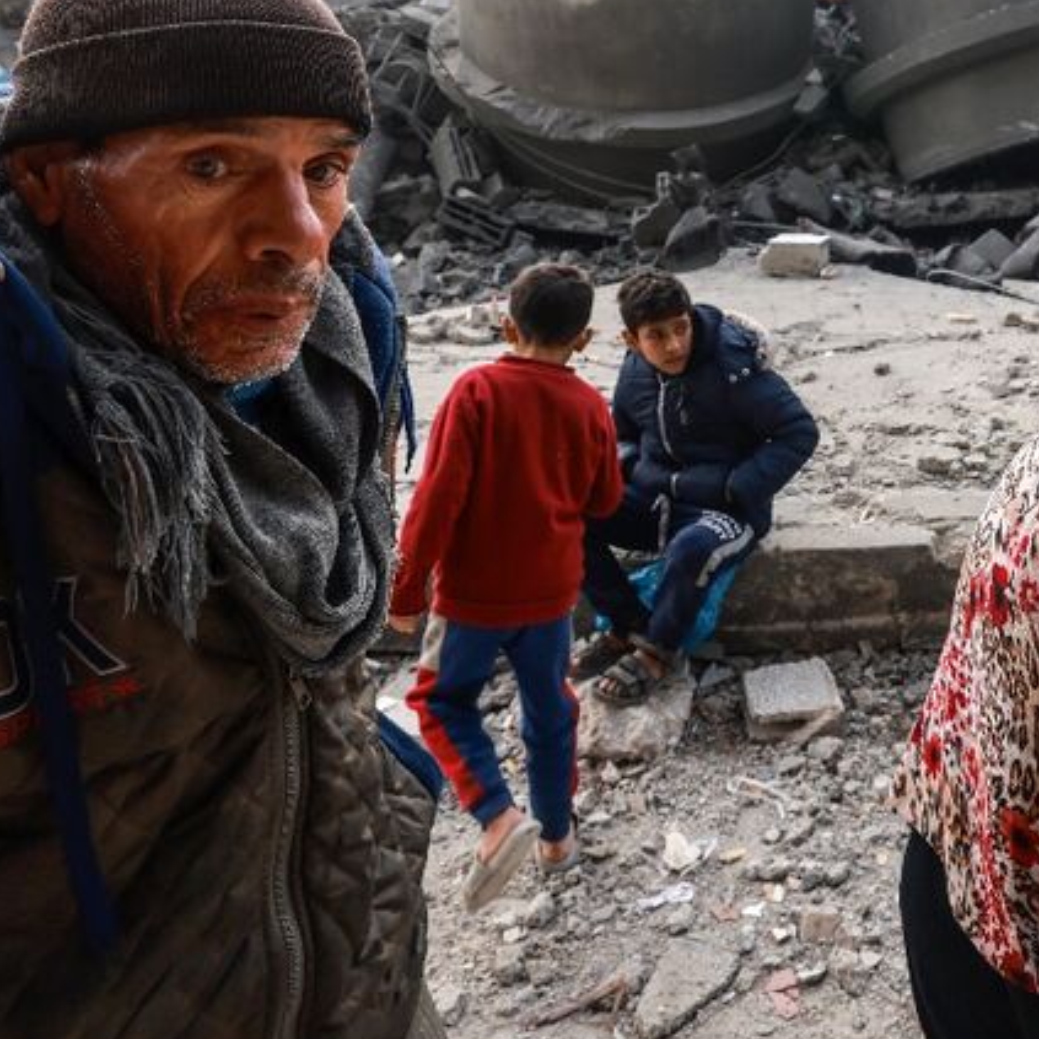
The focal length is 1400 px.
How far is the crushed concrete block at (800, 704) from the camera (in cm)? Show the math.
Edge pixels: (744, 703), (844, 703)
Actual span ≈ 26.4 cm
Apparent span = 844 - 744 = 100 px
Depth = focal length · actual span / apparent span = 1400 · 26.4 / 100 = 369.6 cm
